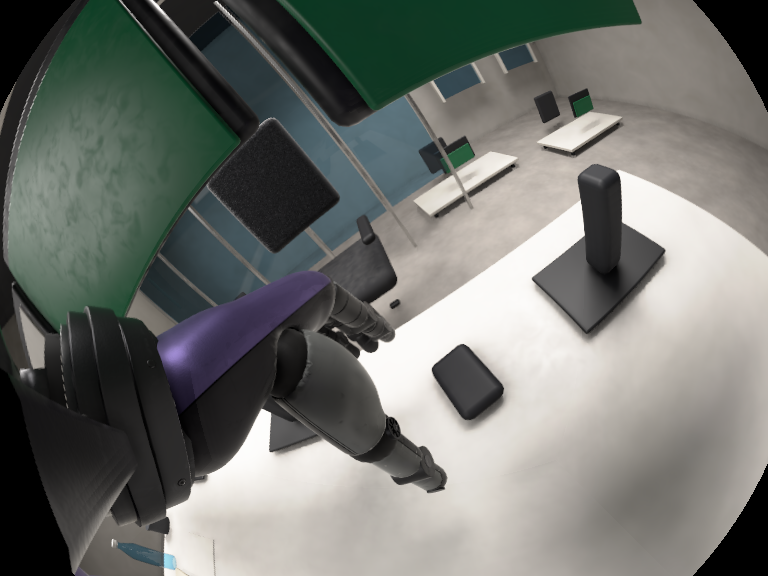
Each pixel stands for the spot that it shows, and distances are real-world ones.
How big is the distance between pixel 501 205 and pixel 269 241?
1.657 metres

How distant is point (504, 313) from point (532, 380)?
125 millimetres

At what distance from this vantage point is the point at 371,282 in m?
1.023

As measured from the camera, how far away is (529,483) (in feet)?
0.649

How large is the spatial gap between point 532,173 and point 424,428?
2255 millimetres

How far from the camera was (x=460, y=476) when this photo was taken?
25.2cm

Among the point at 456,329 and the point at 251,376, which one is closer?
the point at 251,376

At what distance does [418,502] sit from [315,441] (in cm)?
24.2

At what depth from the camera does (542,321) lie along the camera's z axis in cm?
32.7

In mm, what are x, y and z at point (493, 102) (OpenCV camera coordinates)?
(1544, -2615, 2687)

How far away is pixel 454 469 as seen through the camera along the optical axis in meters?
0.263

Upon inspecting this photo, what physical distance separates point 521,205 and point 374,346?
178.7cm

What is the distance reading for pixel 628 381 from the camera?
0.633 ft

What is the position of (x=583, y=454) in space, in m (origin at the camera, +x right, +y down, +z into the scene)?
(0.227, 0.189, 0.181)

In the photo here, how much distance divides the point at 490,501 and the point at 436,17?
457 mm

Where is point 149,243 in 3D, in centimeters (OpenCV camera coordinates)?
(-27.9, -5.3, 20.9)

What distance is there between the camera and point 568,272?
0.328 metres

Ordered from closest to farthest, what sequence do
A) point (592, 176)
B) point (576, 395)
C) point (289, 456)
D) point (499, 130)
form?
point (592, 176)
point (576, 395)
point (289, 456)
point (499, 130)

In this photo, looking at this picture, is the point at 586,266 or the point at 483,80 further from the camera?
the point at 483,80

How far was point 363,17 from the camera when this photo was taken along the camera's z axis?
0.309ft

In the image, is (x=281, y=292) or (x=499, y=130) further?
(x=499, y=130)

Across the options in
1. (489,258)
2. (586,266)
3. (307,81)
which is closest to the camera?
(307,81)

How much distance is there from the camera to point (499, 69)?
2387 millimetres
